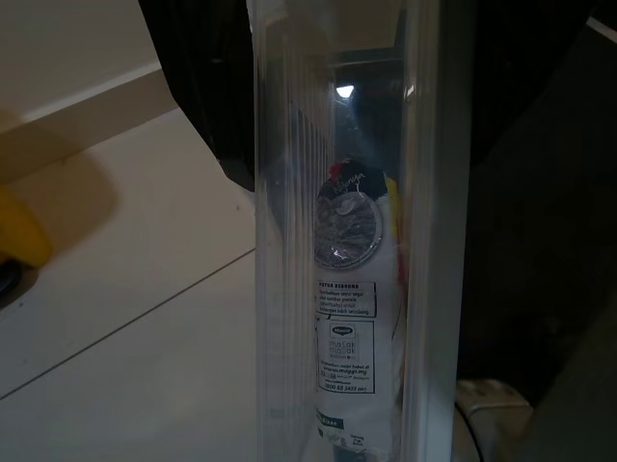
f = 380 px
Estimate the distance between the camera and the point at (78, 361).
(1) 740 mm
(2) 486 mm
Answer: 2
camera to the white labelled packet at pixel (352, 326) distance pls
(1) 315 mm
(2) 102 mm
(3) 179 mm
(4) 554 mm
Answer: 2
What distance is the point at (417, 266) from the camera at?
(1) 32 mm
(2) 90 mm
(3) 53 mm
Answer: 2
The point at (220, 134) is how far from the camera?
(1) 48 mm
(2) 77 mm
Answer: 2
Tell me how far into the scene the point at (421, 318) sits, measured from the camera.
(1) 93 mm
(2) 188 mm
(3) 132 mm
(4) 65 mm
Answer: 1
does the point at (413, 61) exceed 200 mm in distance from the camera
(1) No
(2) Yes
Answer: 1
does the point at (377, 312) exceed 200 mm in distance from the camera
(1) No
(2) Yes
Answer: 1
